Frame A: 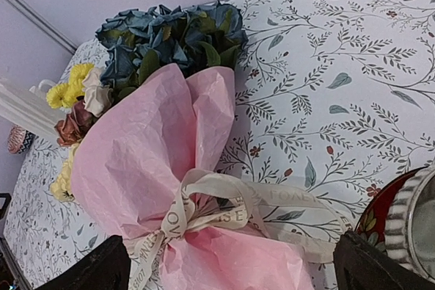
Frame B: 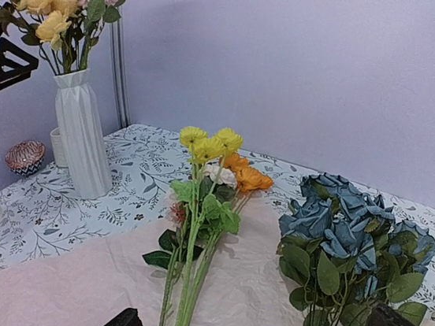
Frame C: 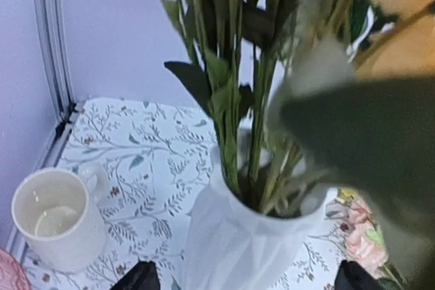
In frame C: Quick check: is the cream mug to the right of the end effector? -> No.
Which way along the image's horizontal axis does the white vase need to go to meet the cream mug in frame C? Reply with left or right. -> left
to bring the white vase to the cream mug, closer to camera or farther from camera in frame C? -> farther
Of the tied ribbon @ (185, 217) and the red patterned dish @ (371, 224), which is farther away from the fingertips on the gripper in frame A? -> red patterned dish
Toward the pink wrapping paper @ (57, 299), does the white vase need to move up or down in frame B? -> down
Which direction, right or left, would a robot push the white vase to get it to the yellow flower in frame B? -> right
